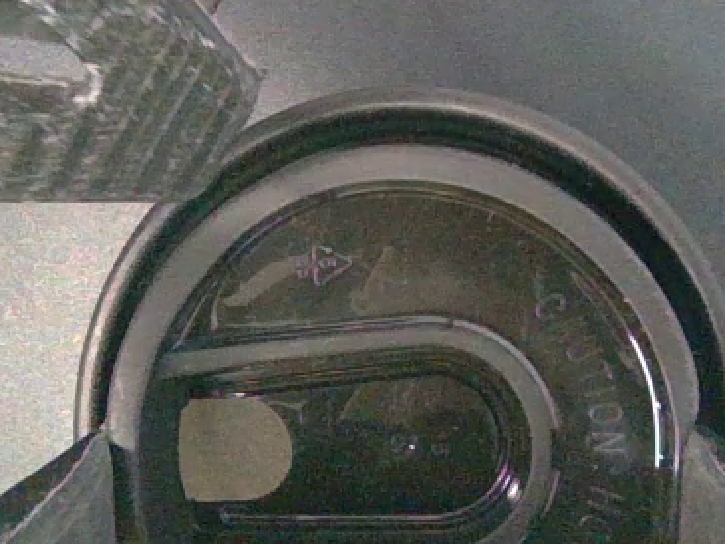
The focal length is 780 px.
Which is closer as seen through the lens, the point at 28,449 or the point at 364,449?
the point at 364,449

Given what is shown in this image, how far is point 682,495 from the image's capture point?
8.4 centimetres

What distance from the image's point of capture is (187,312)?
8.7cm

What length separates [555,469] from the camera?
84mm

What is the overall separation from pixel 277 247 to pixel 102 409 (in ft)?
0.088

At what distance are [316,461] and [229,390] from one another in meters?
0.012

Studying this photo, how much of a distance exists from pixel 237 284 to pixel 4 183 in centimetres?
2.8

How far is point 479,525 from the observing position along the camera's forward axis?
0.084 meters

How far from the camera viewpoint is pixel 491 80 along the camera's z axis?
19.0 cm

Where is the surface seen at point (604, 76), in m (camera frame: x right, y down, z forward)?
(0.060, -0.048, 0.187)

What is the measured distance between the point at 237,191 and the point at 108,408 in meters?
0.028

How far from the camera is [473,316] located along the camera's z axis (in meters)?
0.085

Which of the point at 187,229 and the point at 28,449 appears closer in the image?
the point at 187,229

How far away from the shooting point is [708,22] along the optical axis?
0.185 metres

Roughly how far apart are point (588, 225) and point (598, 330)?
1.1 centimetres

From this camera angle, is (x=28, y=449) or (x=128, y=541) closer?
(x=128, y=541)

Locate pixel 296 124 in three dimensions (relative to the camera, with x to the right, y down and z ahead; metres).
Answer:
(-0.007, -0.017, 0.087)

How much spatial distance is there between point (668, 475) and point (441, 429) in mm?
26

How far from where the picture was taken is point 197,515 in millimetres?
89

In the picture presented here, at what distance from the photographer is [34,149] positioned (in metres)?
0.068

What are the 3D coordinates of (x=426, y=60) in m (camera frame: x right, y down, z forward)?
(0.016, -0.053, 0.192)
